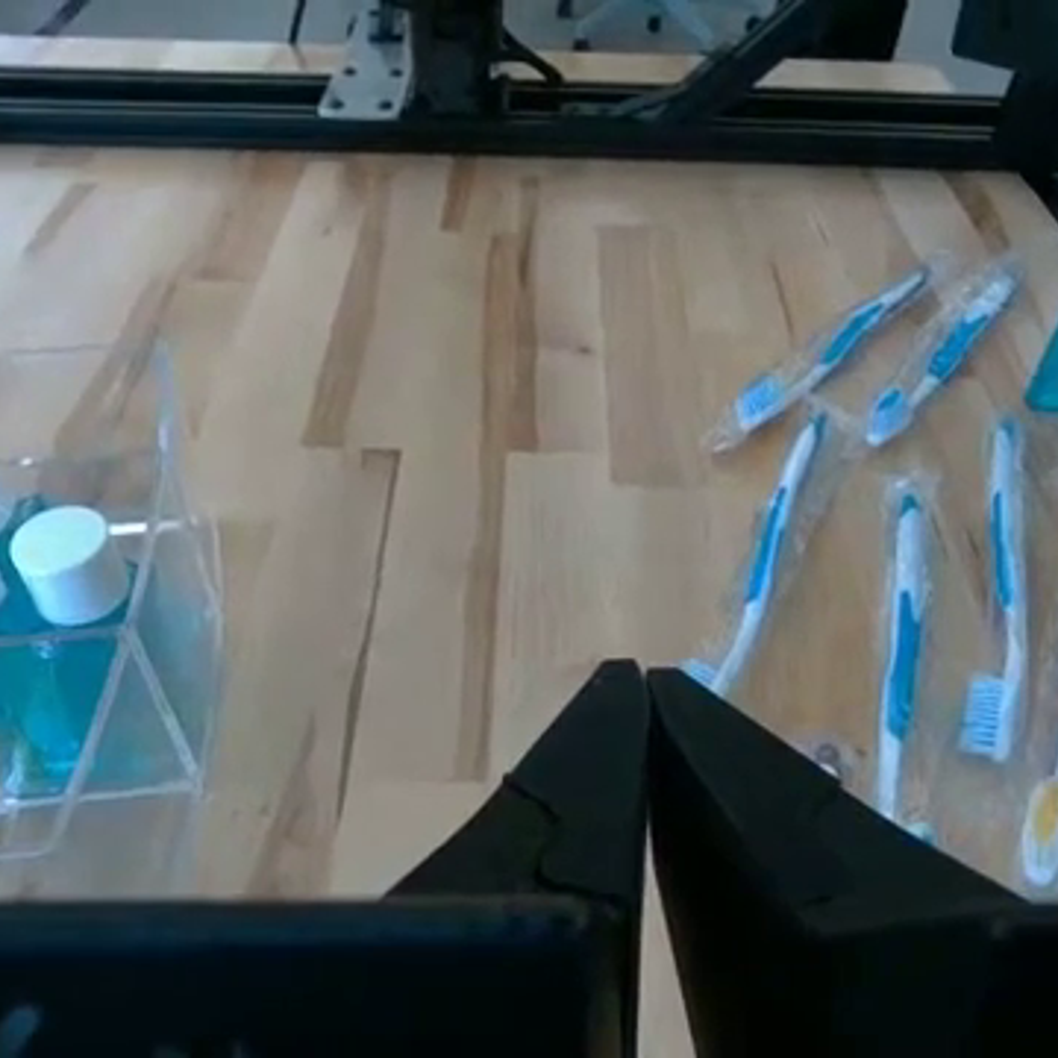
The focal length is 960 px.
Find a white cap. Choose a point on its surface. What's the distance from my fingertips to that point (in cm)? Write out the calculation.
Where the fingertips would meet: at (645, 704), depth ≈ 11.0 cm
White cap: at (63, 548), depth ≈ 23.1 cm
Forward = object depth - fingertip depth = 23.1 - 11.0 = 12.1 cm
Right of the fingertips ≈ -13.0 cm
Down from the fingertips ≈ -1.7 cm
Straight-line distance = sqrt(forward^2 + right^2 + down^2) = sqrt(12.1^2 + (-13.0)^2 + (-1.7)^2) = 17.8 cm
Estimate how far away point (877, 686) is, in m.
0.321
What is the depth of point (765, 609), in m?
0.338
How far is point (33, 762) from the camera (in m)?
0.275
